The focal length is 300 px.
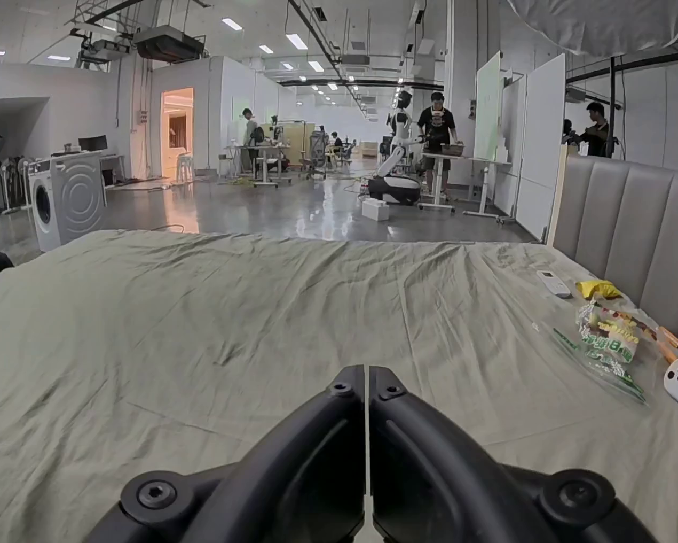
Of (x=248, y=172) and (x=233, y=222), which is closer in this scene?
(x=233, y=222)

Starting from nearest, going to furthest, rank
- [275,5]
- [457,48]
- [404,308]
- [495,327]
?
[495,327] → [404,308] → [457,48] → [275,5]

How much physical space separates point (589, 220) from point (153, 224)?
12.805 ft

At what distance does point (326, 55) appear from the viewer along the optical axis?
6.229m

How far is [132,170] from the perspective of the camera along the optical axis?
580.0 centimetres

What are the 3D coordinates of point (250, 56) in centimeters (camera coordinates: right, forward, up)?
(-237.9, 616.8, 528.6)

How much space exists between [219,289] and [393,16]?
7907 millimetres

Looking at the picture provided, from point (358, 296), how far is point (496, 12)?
684.5cm

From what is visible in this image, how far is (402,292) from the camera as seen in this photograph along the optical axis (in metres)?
0.675

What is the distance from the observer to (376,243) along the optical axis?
0.977 meters

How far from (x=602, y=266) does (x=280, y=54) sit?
26.612 feet

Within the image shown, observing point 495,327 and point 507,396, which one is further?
point 495,327

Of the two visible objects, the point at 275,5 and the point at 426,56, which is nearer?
the point at 275,5

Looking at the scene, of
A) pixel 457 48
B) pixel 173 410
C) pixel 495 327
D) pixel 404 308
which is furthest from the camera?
pixel 457 48

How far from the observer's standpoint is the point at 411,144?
12.029 ft

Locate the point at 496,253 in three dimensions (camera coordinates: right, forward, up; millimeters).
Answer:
(514, 900, 53)

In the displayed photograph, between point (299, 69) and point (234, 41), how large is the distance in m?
1.872

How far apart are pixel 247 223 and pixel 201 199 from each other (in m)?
1.861

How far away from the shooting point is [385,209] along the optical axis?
3.145 metres

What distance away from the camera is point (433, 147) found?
12.256 feet

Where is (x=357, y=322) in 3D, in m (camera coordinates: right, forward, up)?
(0.034, 0.564, -0.095)

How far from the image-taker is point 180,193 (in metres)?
4.933

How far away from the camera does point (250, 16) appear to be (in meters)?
5.247
